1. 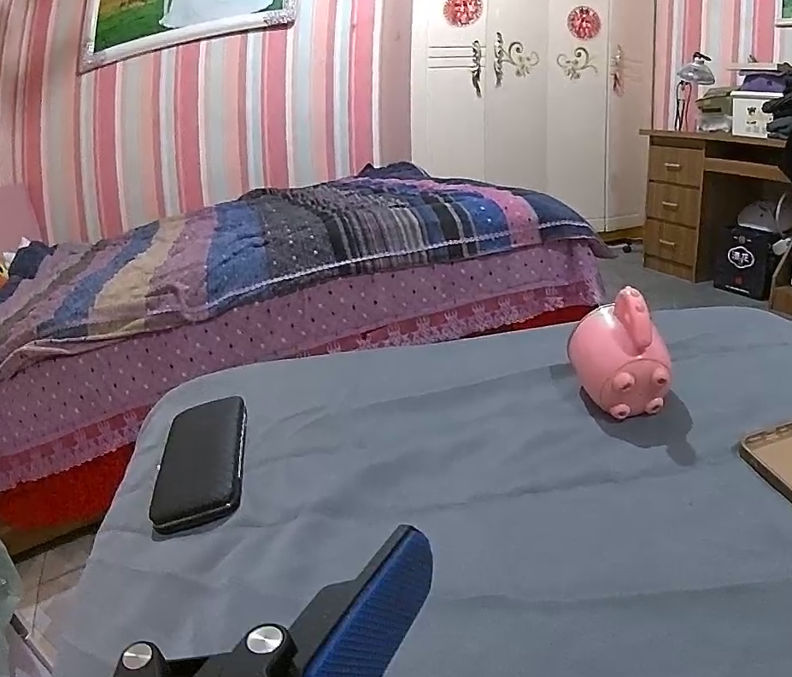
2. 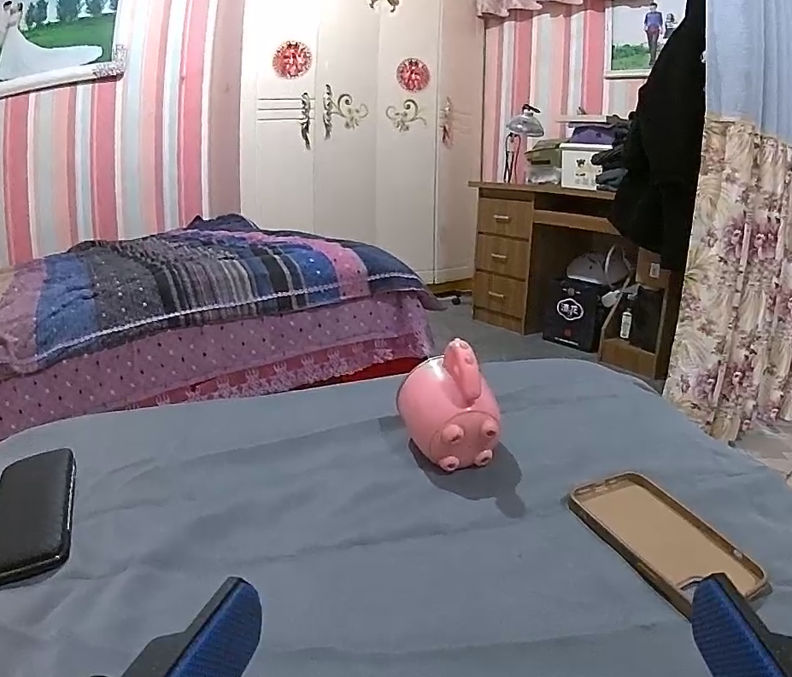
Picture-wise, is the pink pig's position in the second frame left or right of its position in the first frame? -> left
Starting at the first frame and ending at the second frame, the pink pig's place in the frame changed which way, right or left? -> left
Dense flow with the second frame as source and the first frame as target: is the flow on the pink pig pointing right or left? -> right
